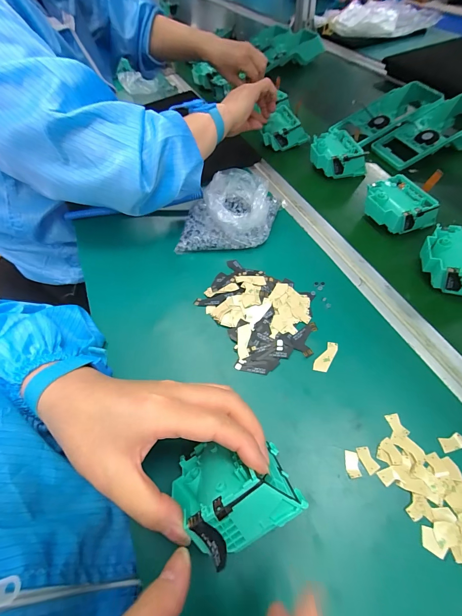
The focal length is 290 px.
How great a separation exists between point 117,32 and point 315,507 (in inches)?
32.04

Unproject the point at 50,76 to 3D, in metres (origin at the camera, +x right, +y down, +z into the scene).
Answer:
(-0.172, -0.221, 0.277)

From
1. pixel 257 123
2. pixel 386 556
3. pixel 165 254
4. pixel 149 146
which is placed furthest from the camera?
pixel 257 123

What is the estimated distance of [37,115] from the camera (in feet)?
0.931

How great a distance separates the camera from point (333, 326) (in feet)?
1.040

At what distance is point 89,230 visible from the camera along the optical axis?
1.469 ft

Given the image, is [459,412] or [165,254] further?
[165,254]

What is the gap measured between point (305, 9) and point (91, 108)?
4.704 ft

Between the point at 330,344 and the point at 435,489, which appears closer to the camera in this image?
the point at 435,489

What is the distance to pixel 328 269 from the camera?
0.360 metres

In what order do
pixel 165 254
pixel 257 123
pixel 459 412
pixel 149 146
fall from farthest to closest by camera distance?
pixel 257 123
pixel 165 254
pixel 149 146
pixel 459 412

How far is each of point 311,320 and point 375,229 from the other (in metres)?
0.195

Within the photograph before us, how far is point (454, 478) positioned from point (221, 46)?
736mm

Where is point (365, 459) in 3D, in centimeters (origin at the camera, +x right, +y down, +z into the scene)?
(11.3, 12.8, 24.4)

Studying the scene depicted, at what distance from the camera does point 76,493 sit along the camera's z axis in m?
0.221

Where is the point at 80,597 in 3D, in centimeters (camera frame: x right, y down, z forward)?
(-9.6, 18.6, 18.6)

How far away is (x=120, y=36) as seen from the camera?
1.839 feet

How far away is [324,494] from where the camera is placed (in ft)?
0.766

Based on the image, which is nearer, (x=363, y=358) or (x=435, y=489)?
(x=435, y=489)

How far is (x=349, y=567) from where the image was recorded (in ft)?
0.678

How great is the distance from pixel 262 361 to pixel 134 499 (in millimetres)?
165

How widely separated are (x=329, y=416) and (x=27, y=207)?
509 millimetres

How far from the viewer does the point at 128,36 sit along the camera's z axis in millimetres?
562
